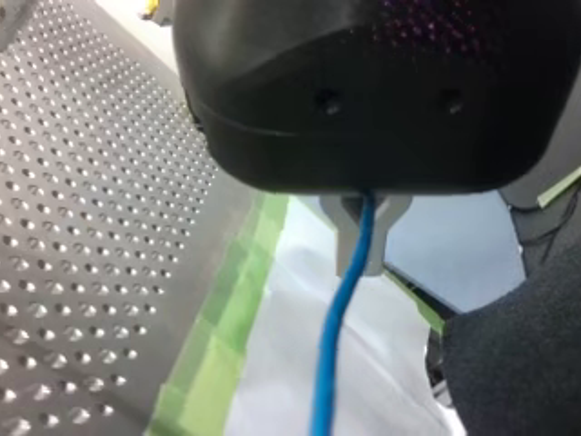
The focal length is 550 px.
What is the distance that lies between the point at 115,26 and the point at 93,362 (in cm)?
45.4

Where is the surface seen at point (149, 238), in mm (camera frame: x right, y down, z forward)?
(-96, 14, 381)

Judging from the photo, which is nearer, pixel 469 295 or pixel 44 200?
pixel 44 200

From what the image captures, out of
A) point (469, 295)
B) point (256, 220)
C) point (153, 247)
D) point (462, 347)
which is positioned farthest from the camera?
point (469, 295)

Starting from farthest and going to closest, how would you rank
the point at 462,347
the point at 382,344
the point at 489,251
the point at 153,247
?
the point at 489,251 > the point at 462,347 > the point at 382,344 > the point at 153,247

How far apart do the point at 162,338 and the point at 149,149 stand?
0.21m

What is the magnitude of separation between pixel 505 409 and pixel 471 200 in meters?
0.53

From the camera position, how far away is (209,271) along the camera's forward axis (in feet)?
1.33

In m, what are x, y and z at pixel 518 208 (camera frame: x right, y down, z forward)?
(0.465, -0.021, 1.107)

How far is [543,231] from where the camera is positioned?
1.02 metres

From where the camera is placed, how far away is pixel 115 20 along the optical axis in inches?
24.87

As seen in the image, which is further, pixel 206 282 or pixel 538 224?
pixel 538 224

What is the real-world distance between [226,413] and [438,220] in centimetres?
67.7

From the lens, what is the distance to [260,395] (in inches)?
13.82

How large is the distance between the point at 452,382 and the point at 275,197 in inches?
12.21

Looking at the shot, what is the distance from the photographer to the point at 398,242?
0.80 meters

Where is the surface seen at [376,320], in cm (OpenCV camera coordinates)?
(9.6, 11.4, 60.7)

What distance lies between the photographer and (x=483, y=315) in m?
0.71

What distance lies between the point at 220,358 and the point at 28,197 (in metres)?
0.15

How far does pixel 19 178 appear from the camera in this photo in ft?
1.08

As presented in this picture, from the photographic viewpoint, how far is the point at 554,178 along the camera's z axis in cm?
106.8

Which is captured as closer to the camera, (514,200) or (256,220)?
(256,220)

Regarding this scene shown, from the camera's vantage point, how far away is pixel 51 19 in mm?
515
